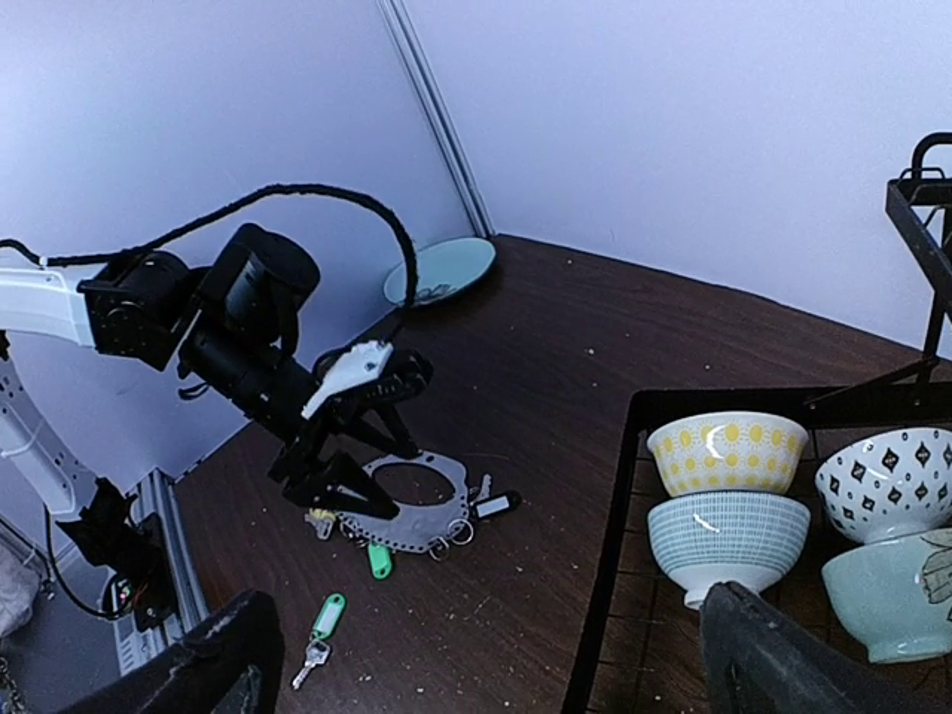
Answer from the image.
**Question:** After a vertical flip (top swapped with bottom), which half of the image would the part of the black dish rack tray at (640, 662) be in, right or left?
**Answer:** right

**Question:** Which side of the black dish rack tray at (640, 662) do I nudge, left or right, so it ends up farther from the middle of the image?
**Answer:** left

